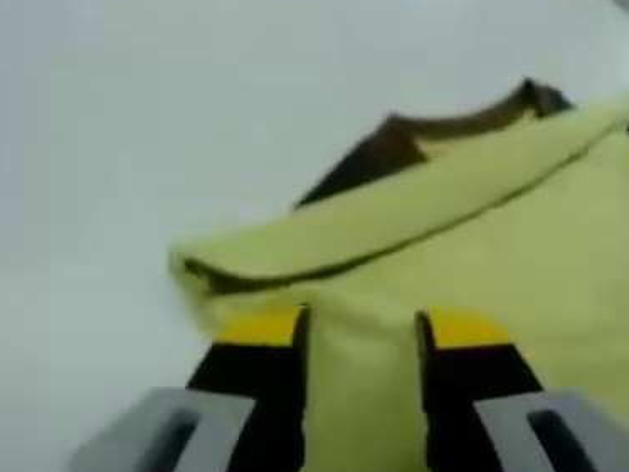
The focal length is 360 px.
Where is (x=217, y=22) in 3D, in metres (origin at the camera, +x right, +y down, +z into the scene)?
(-0.076, -0.151, 0.222)

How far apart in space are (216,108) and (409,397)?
16.8 centimetres

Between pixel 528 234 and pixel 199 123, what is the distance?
7.09 inches

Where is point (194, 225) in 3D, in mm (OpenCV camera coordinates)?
(-52, -3, 150)

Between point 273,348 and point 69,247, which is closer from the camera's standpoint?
point 273,348

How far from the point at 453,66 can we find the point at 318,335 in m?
0.21

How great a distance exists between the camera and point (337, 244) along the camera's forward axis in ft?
0.47

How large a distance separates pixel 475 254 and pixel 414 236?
3.1 cm

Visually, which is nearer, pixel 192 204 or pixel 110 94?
pixel 192 204

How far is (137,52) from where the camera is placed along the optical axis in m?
0.20

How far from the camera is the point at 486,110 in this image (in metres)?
0.20

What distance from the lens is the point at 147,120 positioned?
0.17 meters

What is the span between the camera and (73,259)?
0.14 m

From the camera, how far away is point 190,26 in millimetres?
218

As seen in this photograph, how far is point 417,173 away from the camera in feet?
0.53

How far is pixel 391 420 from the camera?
0.380 ft

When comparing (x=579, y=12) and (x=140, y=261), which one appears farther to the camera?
(x=579, y=12)

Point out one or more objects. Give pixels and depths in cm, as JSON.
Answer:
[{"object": "yellow garment", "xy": [515, 256], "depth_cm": 15.1}]
